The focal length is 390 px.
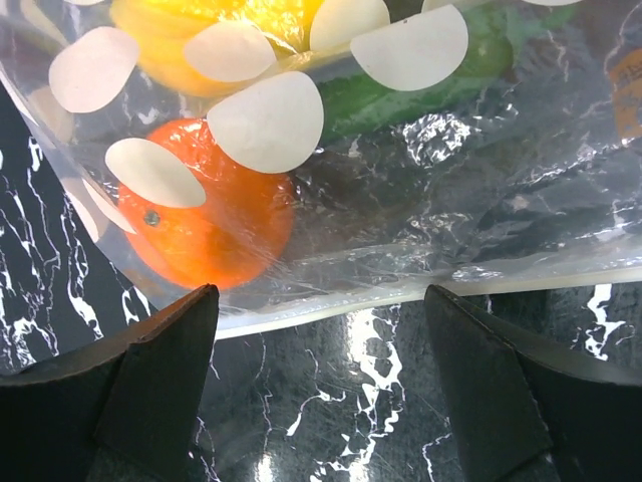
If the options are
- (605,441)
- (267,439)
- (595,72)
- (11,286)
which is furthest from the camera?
(11,286)

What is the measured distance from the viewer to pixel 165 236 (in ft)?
0.481

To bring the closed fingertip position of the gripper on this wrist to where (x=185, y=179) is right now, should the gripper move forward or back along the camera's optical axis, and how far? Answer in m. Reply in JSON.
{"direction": "back", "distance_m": 0.035}

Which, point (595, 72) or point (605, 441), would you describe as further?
point (595, 72)

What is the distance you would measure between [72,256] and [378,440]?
0.239 meters

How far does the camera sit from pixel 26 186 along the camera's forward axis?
0.929 feet

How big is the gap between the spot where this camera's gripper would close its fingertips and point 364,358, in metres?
0.071

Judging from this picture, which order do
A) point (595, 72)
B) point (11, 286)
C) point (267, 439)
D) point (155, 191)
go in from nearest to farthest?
1. point (155, 191)
2. point (595, 72)
3. point (267, 439)
4. point (11, 286)

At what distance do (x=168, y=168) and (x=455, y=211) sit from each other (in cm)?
11.7

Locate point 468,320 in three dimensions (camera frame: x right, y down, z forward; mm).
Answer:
(39, 20, 106)

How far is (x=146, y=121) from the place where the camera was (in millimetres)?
109

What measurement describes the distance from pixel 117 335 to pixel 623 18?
0.196 metres

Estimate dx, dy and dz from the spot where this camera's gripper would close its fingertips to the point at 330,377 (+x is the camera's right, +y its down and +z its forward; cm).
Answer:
(0.5, 5.2, 6.4)

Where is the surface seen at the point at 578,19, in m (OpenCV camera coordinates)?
(0.095, -0.084, 0.146)

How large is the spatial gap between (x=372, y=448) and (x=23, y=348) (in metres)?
0.297

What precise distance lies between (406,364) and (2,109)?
1.059ft

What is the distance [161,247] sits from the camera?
15.5 centimetres

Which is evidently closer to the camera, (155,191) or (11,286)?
(155,191)

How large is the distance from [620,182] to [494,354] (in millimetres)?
108

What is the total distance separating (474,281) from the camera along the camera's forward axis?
0.176 m

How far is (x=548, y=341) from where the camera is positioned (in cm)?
9.2

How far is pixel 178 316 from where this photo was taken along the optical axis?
0.111 metres

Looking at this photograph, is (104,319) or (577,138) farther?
(104,319)

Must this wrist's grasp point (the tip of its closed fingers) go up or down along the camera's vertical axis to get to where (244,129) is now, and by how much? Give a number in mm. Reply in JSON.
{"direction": "up", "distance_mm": 48}

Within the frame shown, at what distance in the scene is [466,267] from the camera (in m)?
0.176

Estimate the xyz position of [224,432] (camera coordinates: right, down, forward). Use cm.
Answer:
(-6.5, 12.0, 25.1)

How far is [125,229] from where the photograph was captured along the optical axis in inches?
6.07
